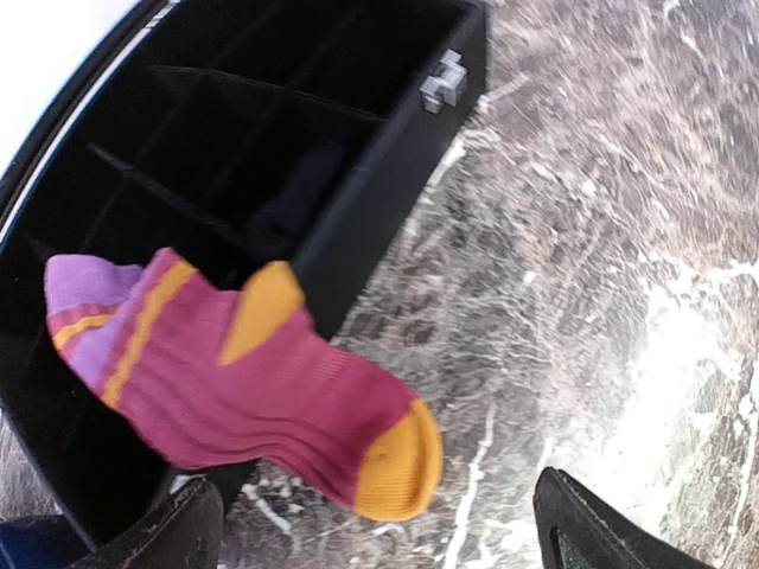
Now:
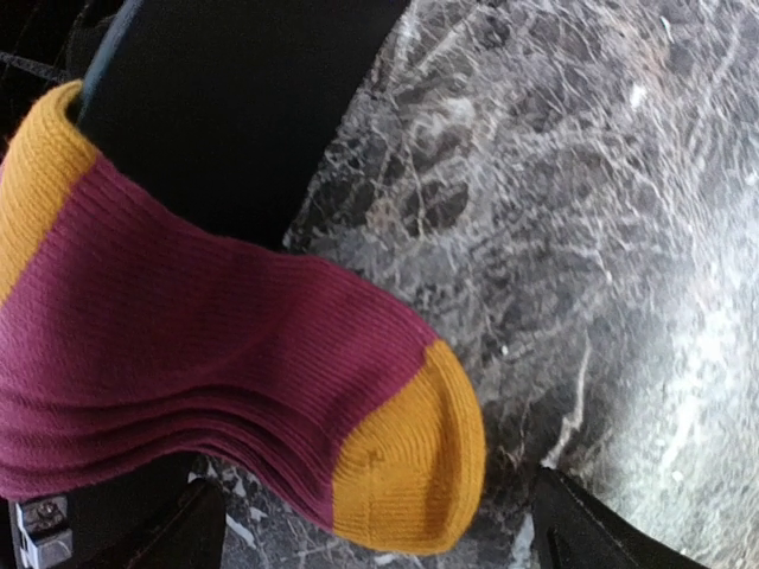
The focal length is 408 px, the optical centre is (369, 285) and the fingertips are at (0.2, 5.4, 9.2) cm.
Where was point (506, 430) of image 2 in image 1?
[450, 447]
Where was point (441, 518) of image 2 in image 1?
[418, 491]
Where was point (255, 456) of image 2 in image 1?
[306, 463]
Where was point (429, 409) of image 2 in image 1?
[413, 433]
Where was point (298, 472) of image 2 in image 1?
[334, 469]
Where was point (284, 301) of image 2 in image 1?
[333, 375]
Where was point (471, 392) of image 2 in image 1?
[435, 425]
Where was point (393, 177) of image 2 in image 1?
[398, 315]
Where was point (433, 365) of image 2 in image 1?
[415, 411]
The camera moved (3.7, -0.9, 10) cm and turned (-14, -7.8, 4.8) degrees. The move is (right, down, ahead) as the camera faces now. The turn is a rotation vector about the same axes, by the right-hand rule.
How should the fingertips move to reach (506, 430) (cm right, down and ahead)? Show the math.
Match in image 1: (450, 447)
Lens distortion: too large to triangulate
Estimated depth ≈ 9.9 cm
Right of the camera ≈ 3.6 cm
Down from the camera ≈ 3.8 cm
Offset = (right, down, depth) - fingertips = (3.6, 3.8, 9.9) - (0.2, 5.4, 9.2) = (3.4, -1.6, 0.7) cm
Between the fingers? maybe
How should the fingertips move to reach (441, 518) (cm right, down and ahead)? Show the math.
Match in image 1: (418, 491)
Lens distortion: large, but it has little effect on this depth
Without the rotation = (418, 491) rotated by (14, 7.8, -4.8) degrees = (481, 375)
Shift in y = 375 - 518 = -143 px
Pixels from centre = 375 - 285 = 90 px
Depth = (focal length * move down - pixels from centre * move ahead) / shift = (408 * (-0.9) - 90 * 10) / (-143) = (-367.2 - 900) / (-143) = -1267.2 / (-143) = 8.9 cm
Right of the camera ≈ 1.8 cm
Down from the camera ≈ 5.8 cm
Offset = (right, down, depth) - fingertips = (1.8, 5.8, 8.9) - (0.2, 5.4, 9.2) = (1.6, 0.4, -0.3) cm
Between the fingers? yes
